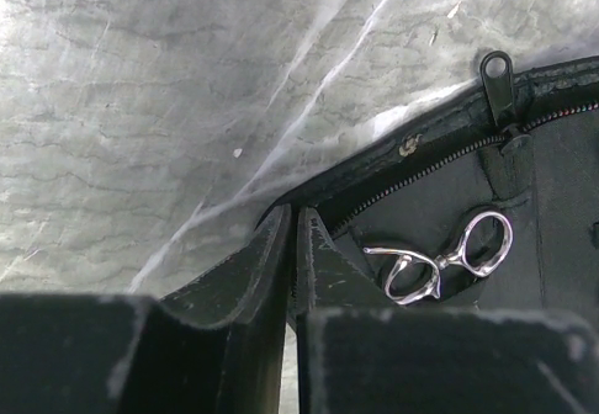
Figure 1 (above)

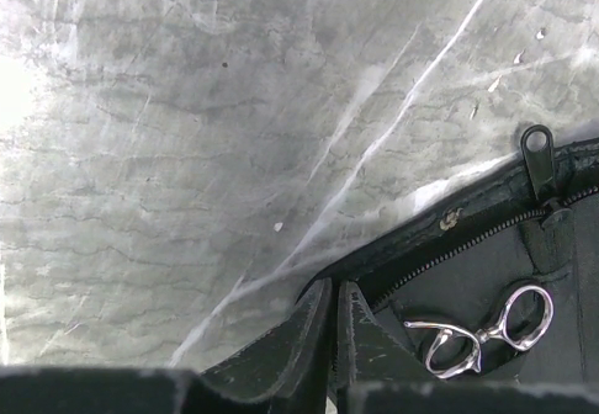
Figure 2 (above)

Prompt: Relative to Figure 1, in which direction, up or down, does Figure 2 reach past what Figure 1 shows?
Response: Up

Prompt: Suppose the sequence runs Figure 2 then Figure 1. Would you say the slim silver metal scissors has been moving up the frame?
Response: Yes

